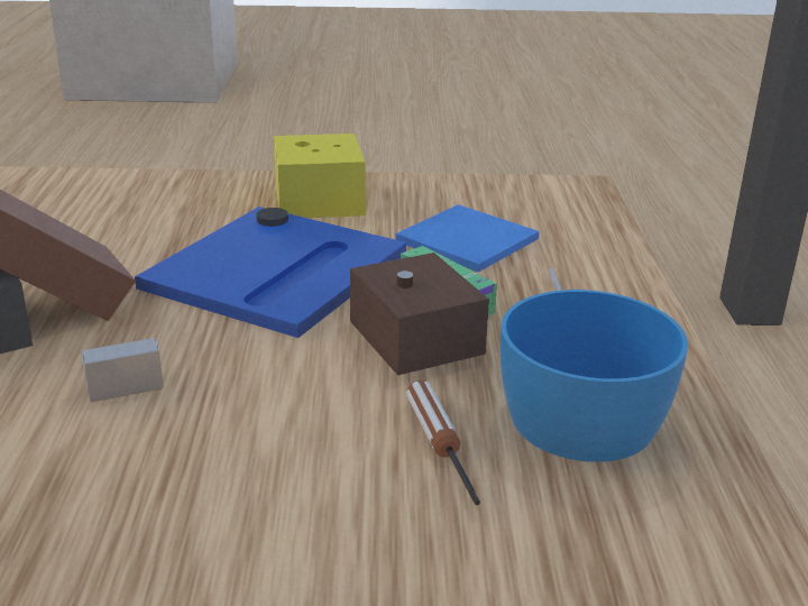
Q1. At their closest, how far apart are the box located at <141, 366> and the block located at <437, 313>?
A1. 0.160 metres

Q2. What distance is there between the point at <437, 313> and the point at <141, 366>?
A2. 0.213 metres

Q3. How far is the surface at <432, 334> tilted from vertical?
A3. 0 deg

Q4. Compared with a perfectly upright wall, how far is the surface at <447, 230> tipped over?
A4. 90 deg

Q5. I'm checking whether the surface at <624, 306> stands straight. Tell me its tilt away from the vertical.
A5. 1 deg

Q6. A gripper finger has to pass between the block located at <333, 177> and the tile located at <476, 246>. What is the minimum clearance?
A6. 0.063 metres

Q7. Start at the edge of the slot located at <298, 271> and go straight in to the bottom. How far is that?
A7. 0.006 metres

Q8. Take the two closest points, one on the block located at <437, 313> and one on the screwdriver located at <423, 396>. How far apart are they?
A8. 0.034 metres

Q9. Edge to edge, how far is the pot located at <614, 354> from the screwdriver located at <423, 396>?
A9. 0.041 metres

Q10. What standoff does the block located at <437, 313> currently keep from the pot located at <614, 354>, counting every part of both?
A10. 0.044 metres

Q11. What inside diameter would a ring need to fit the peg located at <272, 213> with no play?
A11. 0.030 metres

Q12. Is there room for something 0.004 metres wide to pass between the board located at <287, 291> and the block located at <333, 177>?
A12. Yes

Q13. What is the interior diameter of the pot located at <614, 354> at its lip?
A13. 0.115 metres

